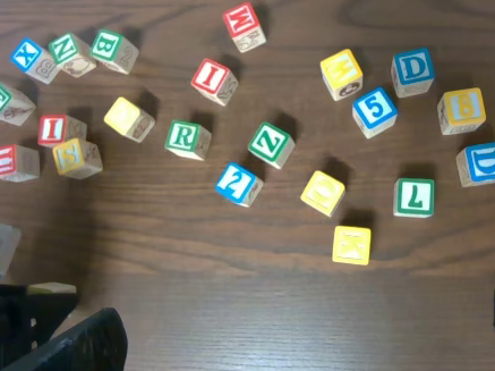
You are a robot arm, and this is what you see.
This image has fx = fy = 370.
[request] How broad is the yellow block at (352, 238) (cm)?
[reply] 2.9 centimeters.
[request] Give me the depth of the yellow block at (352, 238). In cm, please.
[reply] 31.1 centimeters.
